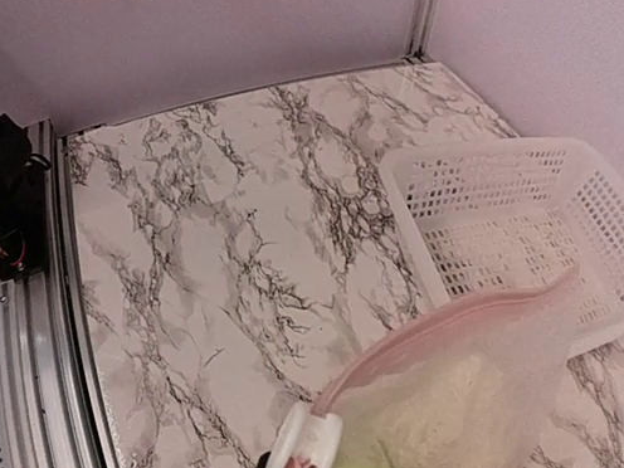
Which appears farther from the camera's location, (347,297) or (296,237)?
(296,237)

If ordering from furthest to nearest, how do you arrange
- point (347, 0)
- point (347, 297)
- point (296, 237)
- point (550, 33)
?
point (347, 0) → point (550, 33) → point (296, 237) → point (347, 297)

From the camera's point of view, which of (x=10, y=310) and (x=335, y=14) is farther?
(x=335, y=14)

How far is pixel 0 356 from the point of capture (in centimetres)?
37.5

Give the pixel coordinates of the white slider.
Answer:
(303, 447)

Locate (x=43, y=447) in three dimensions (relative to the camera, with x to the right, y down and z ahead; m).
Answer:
(-0.256, 0.206, 0.326)

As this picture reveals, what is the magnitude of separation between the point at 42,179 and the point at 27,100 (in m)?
0.176

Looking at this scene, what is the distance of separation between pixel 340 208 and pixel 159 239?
0.226 m

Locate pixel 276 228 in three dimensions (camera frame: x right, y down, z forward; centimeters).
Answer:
(-4.3, -0.7, 51.6)

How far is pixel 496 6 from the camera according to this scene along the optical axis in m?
0.641

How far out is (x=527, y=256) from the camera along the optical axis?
518mm

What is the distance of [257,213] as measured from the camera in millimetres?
528

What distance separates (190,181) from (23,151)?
221mm

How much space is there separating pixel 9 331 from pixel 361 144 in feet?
1.730

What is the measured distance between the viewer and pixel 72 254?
466 millimetres

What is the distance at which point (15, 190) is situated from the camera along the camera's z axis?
1.409 feet

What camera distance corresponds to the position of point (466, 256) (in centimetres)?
51.0

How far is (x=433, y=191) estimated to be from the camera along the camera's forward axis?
0.503 metres

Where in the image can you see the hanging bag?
(445, 444)
